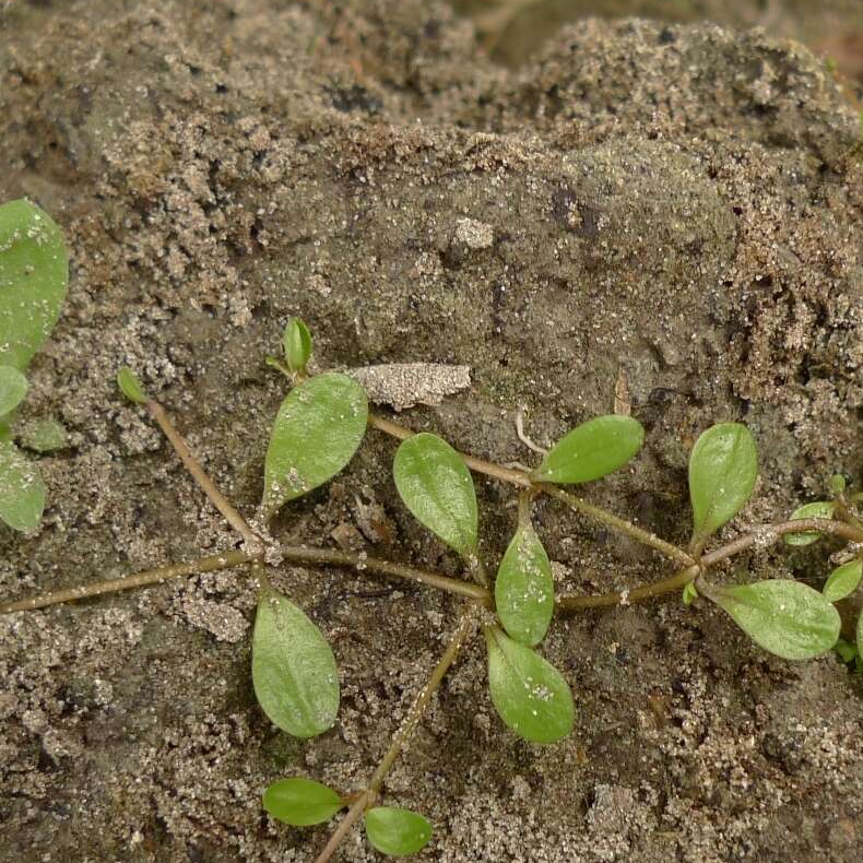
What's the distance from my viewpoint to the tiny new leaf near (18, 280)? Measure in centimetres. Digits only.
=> 12.0
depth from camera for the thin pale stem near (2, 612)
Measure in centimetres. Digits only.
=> 12.1
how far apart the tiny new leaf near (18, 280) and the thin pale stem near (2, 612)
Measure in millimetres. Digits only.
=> 26
